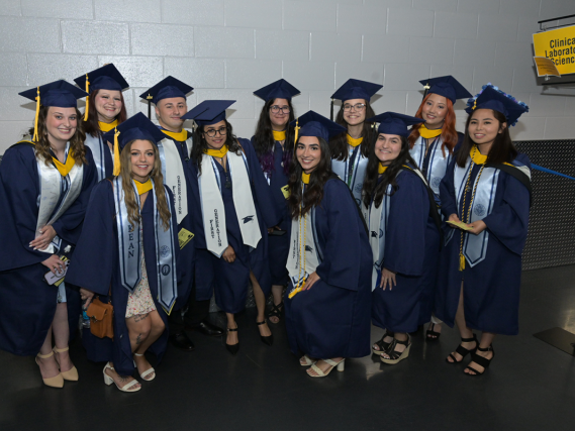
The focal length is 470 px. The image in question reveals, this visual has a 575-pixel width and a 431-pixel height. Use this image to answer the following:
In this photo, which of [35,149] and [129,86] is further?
[129,86]

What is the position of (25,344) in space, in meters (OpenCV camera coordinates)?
(-1.65, 0.82, 2.97)

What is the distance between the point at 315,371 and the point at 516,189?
1784 mm

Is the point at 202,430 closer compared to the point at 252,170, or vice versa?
the point at 202,430

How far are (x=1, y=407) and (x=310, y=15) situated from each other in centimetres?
388

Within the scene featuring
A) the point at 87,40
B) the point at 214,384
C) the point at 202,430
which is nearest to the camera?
the point at 202,430

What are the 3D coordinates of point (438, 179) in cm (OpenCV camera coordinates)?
(117, -28, 365)

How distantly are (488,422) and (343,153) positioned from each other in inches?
80.1

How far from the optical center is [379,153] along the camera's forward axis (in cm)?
318

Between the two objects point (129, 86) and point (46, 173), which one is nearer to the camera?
point (46, 173)

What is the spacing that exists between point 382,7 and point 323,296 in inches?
118

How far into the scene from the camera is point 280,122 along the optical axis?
376cm

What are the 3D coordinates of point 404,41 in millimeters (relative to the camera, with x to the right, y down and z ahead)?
(1163, -1725, 4668)

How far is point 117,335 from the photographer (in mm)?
2899

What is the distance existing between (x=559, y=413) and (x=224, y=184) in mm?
2604

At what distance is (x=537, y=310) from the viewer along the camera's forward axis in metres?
4.35

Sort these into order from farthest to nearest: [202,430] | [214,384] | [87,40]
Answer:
1. [87,40]
2. [214,384]
3. [202,430]

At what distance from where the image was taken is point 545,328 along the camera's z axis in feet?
13.1

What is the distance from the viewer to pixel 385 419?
276 centimetres

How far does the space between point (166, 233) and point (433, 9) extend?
354 centimetres

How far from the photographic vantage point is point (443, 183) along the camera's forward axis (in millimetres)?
3422

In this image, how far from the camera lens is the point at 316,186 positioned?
305cm

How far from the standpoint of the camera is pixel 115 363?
2975 mm
